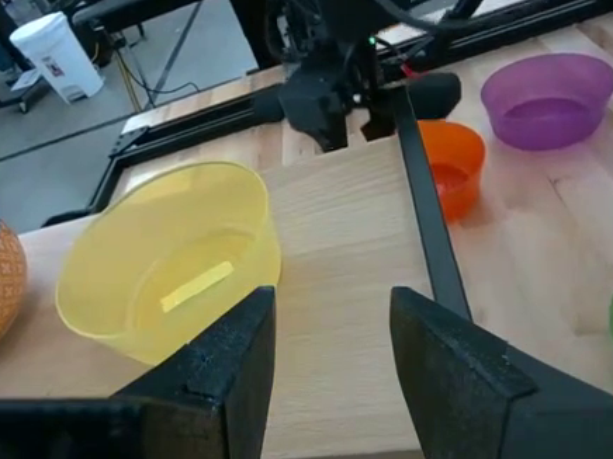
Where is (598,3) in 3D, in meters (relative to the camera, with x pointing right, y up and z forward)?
(0.385, 0.299, 0.607)

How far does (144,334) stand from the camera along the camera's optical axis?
0.662 feet

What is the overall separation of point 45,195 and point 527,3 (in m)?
2.840

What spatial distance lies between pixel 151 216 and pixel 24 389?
4.68 inches

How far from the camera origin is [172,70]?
336.6 centimetres

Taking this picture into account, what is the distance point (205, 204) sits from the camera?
0.275 meters

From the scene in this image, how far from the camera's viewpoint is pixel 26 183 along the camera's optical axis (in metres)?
2.958

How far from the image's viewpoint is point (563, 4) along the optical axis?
0.629m

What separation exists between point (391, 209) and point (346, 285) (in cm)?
5.4

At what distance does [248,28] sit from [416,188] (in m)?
0.931

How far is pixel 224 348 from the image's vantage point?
7.3 centimetres

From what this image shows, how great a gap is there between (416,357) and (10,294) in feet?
0.900

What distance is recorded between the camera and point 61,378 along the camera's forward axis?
0.244 metres

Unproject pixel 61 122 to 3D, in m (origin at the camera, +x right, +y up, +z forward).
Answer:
(-1.948, 0.847, 3.526)

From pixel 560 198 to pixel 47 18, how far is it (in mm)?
4249

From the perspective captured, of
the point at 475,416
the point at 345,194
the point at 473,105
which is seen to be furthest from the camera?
the point at 473,105

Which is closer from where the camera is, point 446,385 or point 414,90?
point 446,385

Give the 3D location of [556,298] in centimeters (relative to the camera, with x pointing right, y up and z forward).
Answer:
(18.7, -5.2, 34.6)

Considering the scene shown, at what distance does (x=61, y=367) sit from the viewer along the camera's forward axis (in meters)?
0.251

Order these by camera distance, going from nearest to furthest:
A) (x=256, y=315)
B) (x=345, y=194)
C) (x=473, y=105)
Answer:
1. (x=256, y=315)
2. (x=345, y=194)
3. (x=473, y=105)

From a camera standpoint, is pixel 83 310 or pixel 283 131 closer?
pixel 83 310

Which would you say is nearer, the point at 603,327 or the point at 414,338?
the point at 414,338

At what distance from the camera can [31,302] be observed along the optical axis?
30.2 cm
